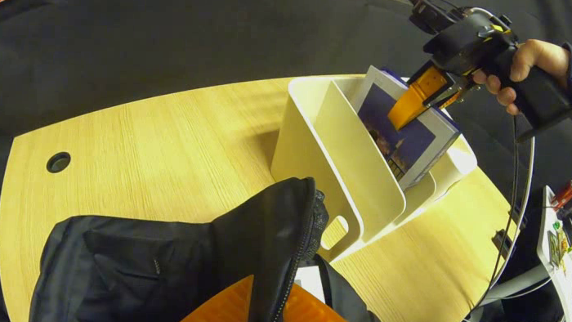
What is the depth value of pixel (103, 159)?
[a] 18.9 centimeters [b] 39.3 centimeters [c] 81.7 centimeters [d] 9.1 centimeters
[b] 39.3 centimeters
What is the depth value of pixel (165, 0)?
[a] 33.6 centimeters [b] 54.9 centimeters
[a] 33.6 centimeters
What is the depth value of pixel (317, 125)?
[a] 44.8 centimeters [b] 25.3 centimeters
[a] 44.8 centimeters
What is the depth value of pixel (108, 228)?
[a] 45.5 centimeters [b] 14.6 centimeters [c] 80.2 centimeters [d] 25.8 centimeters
[d] 25.8 centimeters
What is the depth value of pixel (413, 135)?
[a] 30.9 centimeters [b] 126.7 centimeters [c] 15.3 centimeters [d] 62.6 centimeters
[a] 30.9 centimeters
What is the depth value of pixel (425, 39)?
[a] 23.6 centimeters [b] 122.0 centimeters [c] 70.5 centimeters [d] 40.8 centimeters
[c] 70.5 centimeters
